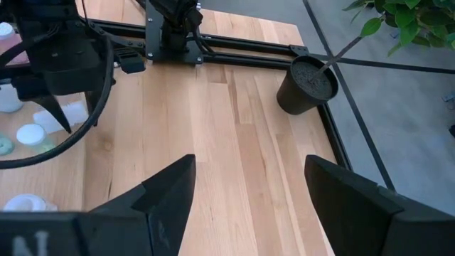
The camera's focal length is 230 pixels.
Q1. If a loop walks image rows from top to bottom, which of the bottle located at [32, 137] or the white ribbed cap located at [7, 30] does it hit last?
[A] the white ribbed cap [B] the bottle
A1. [B] the bottle

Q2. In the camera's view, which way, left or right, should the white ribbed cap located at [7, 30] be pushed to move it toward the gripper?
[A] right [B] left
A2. [A] right

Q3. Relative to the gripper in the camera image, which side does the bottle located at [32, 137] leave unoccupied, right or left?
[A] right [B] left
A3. [A] right

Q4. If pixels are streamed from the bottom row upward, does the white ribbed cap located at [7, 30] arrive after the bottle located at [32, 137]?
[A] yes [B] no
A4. [A] yes

